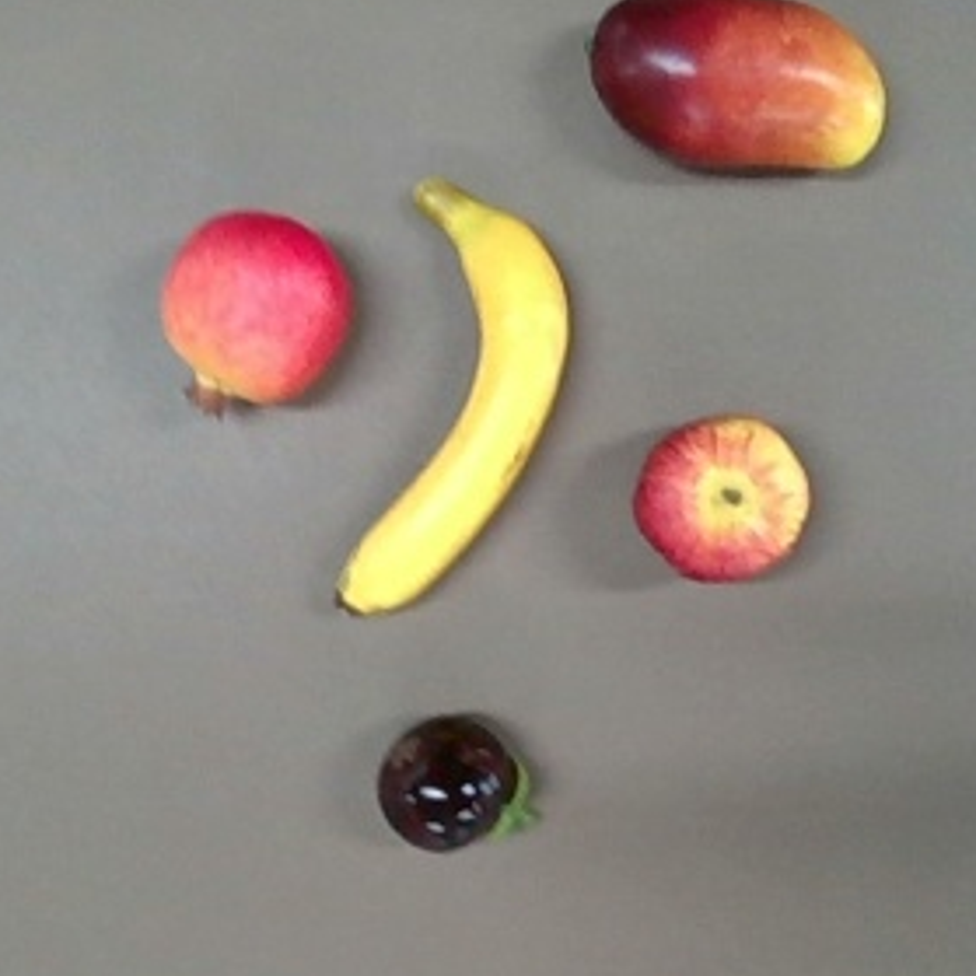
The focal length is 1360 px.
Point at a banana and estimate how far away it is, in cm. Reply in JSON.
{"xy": [460, 488], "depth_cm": 58.4}
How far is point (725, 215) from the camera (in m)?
0.593
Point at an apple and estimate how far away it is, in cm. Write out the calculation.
Pixel: (722, 494)
Opposite edges: (664, 437), (783, 556)
Size in the image = √((783 - 664)² + (556 - 437)²) = 168 px
Actual size ≈ 6.9 cm
Distance from the camera = focal length × actual size / size in the image = 1360 × 6.9 / 168 = 55.9 cm
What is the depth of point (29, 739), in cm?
65.6
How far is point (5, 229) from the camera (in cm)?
61.8
